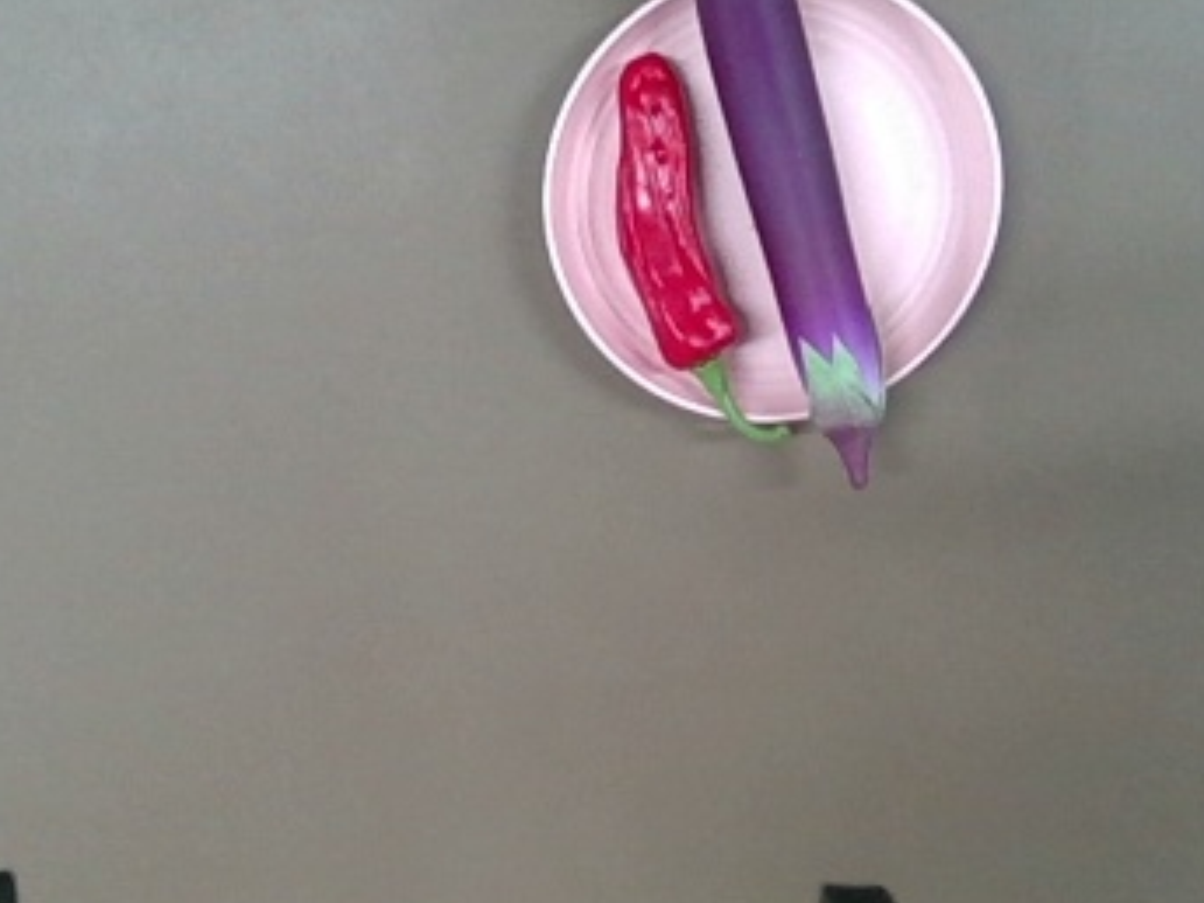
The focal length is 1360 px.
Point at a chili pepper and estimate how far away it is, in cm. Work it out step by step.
Position in the image: (659, 243)
Opposite edges: (623, 72), (725, 414)
Size in the image = √((725 − 623)² + (414 − 72)²) = 357 px
Real size ≈ 15.7 cm
Depth = focal length × real size / size in the image = 1360 × 15.7 / 357 = 59.8 cm
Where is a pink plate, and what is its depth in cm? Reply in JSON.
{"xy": [908, 113], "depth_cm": 59.5}
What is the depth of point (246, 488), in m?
0.664
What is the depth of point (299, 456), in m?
0.659
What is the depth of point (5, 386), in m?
0.660
